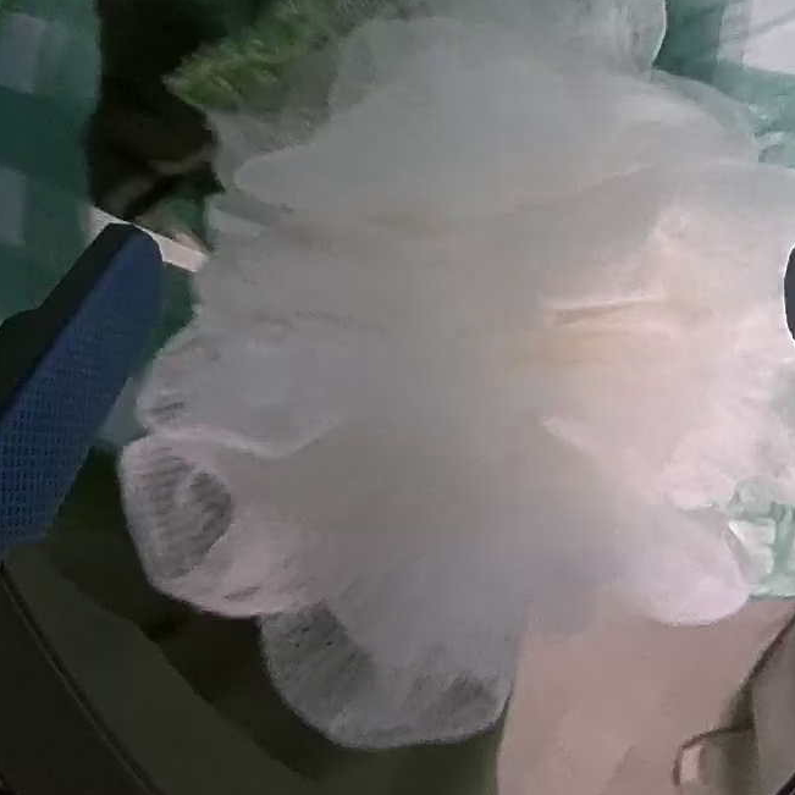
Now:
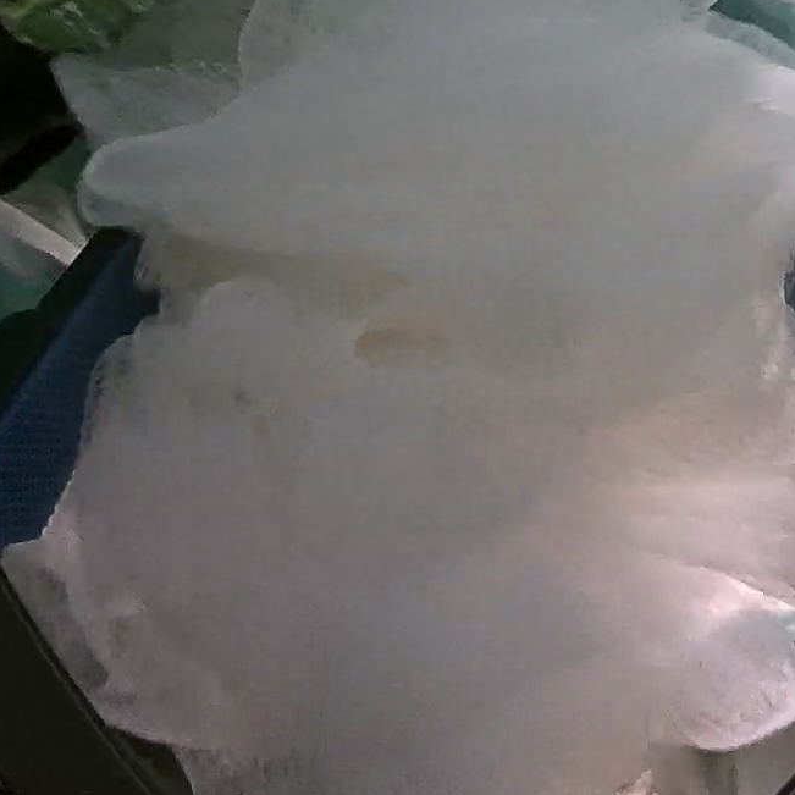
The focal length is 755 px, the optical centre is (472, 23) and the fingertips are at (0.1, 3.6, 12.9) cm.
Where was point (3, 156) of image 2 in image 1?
[135, 194]
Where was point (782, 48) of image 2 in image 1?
[734, 101]
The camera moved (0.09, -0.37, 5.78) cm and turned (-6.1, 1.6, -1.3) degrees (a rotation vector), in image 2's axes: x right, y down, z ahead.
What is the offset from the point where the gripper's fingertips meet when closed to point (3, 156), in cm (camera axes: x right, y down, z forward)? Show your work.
In image 1: (135, 194)
Lens distortion: too large to triangulate
Depth: about 14.7 cm
Right of the camera: about -10.8 cm
Down from the camera: about 3.1 cm
From the fingertips = (right, down, depth) - fingertips = (-10.8, 3.1, 14.7) - (0.1, 3.6, 12.9) = (-10.9, -0.5, 1.8) cm
If I closed now, would that point be between the fingertips? no
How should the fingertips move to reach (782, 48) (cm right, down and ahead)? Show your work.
In image 1: (734, 101)
Lens distortion: large, but it mostly cancels out here
Corrected for the turn = (734, 101) rotated by (6.1, -1.6, 1.3) degrees = (708, 26)
Shift in x = 708 - 782 = -74 px
Pixels from centre = 708 - 472 = 236 px
Depth = (focal length * move right - pixels from centre * move ahead) / shift = (755 * 0.09 - 236 * 5.78) / (-74) = (67.95 - 1364.08) / (-74) = -1296.13 / (-74) = 17.5 cm
Right of the camera: about 7.6 cm
Down from the camera: about 0.6 cm
From the fingertips = (right, down, depth) - fingertips = (7.6, 0.6, 17.5) - (0.1, 3.6, 12.9) = (7.5, -3.0, 4.6) cm
If I closed now, would that point be between the fingertips? no
